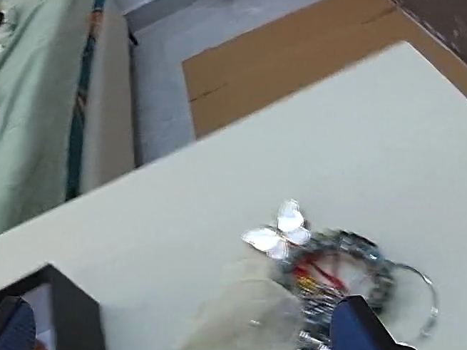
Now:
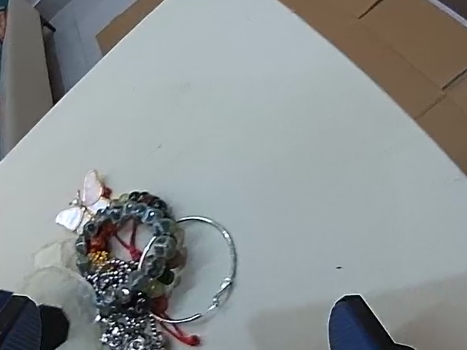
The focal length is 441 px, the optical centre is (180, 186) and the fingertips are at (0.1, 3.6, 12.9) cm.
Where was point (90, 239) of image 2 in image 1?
[299, 263]
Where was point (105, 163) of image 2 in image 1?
[300, 196]
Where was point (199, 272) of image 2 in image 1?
[404, 310]
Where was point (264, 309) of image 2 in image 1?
[460, 345]
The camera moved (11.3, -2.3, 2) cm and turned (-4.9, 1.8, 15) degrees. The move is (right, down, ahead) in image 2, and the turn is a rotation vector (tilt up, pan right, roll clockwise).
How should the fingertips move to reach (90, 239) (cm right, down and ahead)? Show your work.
Match in image 1: (299, 263)
Lens distortion: small
With the camera's turn undone = (299, 263) rotated by (4.9, -1.8, -15) degrees = (294, 194)
Shift in x = 294 - 90 = 204 px
Pixels from centre = 294 - 180 = 114 px
Depth = (focal length × move right - pixels from centre × move ahead) / shift = (441 × 11.3 - 114 × 2) / 204 = (4983.3 - 228) / 204 = 4755.3 / 204 = 23.3 cm
Right of the camera = (x - centre x) × depth / focal length = (90 - 180) × 23.3 / 441 = -4.8 cm
Down from the camera = (y - centre y) × depth / focal length = (239 - 186) × 23.3 / 441 = 2.8 cm
Offset = (right, down, depth) - fingertips = (-4.8, 2.8, 23.3) - (0.1, 3.6, 12.9) = (-4.9, -0.8, 10.4) cm
Is that point where the fingertips would close? no
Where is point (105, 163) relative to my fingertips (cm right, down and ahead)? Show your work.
Match in image 1: (300, 196)
Lens distortion: small
With the camera's turn undone = (300, 196) rotated by (4.9, -1.8, -15) degrees = (280, 129)
Shift in x = 280 - 105 = 175 px
Pixels from centre = 280 - 180 = 100 px
Depth = (focal length × move right - pixels from centre × move ahead) / shift = (441 × 11.3 - 100 × 2) / 175 = (4983.3 - 200) / 175 = 4783.3 / 175 = 27.3 cm
Right of the camera = (x - centre x) × depth / focal length = (105 - 180) × 27.3 / 441 = -4.6 cm
Down from the camera = (y - centre y) × depth / focal length = (163 - 186) × 27.3 / 441 = -1.4 cm
Offset = (right, down, depth) - fingertips = (-4.6, -1.4, 27.3) - (0.1, 3.6, 12.9) = (-4.7, -5.0, 14.4) cm
Is that point where the fingertips would close? no
